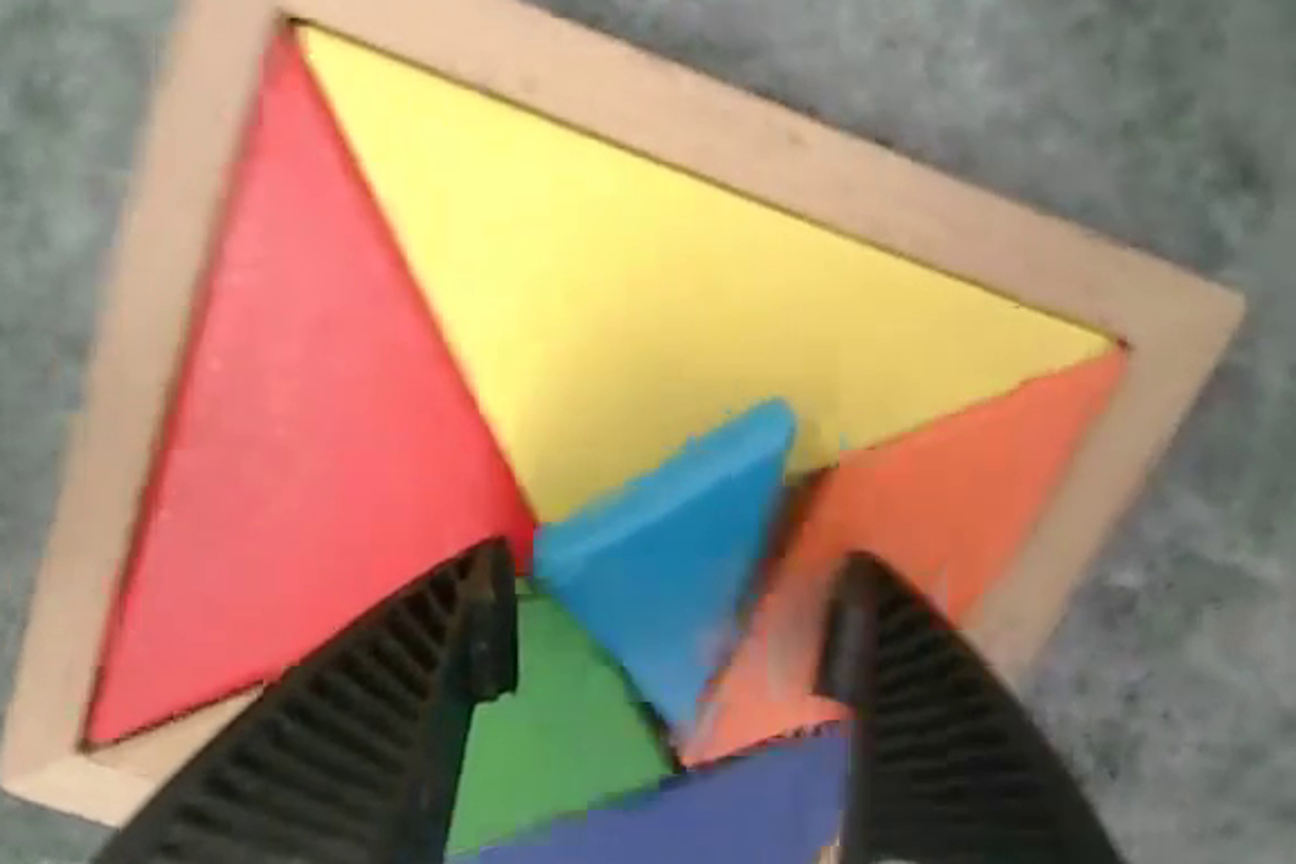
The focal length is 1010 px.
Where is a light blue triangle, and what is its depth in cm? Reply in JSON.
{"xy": [667, 552], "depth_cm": 12.4}
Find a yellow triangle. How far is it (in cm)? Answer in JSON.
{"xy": [633, 280], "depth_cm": 11.6}
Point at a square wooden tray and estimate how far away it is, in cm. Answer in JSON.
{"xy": [140, 304], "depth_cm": 11.8}
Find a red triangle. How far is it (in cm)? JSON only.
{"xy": [298, 439], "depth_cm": 12.4}
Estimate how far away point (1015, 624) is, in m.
0.133
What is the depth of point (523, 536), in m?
0.129
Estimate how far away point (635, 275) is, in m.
0.116
